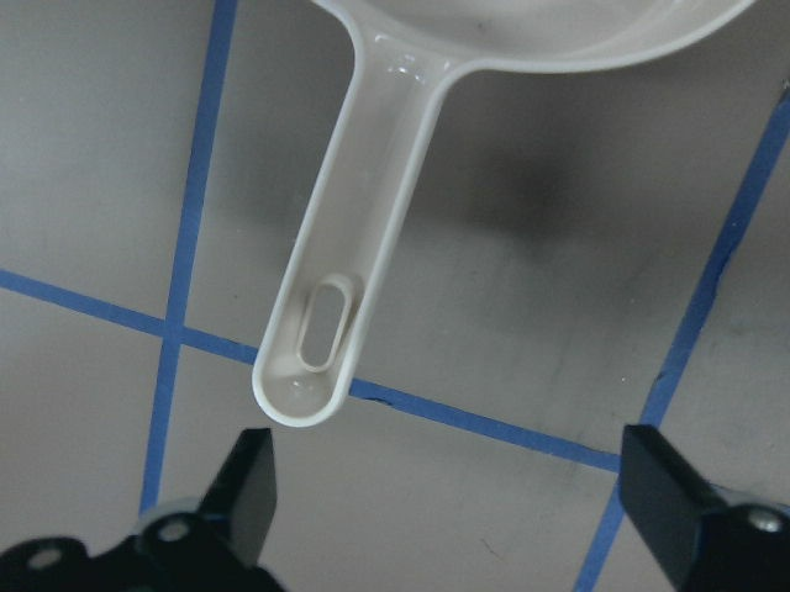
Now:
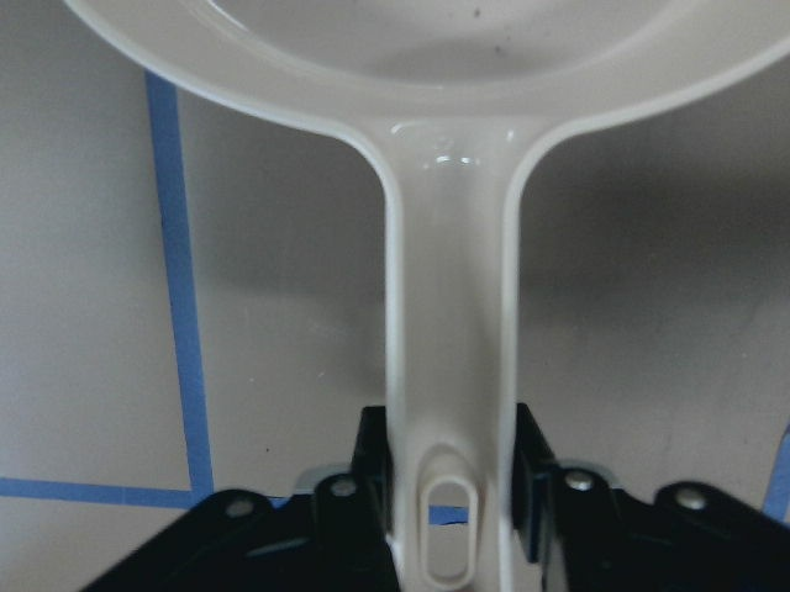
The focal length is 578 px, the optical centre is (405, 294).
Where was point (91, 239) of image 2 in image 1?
[145, 86]
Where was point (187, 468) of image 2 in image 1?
[166, 298]
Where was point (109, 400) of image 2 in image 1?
[120, 224]
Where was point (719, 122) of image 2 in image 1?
[641, 102]
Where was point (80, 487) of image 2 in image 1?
[76, 296]
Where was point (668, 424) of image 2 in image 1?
[563, 349]
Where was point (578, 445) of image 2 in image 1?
[486, 351]
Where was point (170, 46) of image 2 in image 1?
out of view
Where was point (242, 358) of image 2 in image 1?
[235, 212]
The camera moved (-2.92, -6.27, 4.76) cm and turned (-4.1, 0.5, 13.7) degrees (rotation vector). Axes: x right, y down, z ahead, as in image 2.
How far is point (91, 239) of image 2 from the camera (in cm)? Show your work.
In image 1: (145, 86)
Lens distortion: small
Without the rotation = (145, 86) rotated by (4.1, -0.5, -13.7) degrees = (84, 108)
Shift in y = 108 − 239 = -131 px
Pixels from centre = 108 − 294 = -186 px
Depth = (focal length × move down − pixels from centre × move ahead) ÷ shift = (578 × (-6.27) − (-186) × 4.76) ÷ (-131) = (-3624.06 − (-885.36)) ÷ (-131) = -2738.7 ÷ (-131) = 20.9 cm
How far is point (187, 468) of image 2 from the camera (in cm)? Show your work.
In image 1: (166, 298)
Lens distortion: small
Without the rotation = (166, 298) rotated by (4.1, -0.5, -13.7) degrees = (163, 314)
Shift in y = 314 − 468 = -154 px
Pixels from centre = 314 − 294 = 20 px
Depth = (focal length × move down − pixels from centre × move ahead) ÷ shift = (578 × (-6.27) − 20 × 4.76) ÷ (-154) = (-3624.06 − 95.2) ÷ (-154) = -3719.26 ÷ (-154) = 24.2 cm
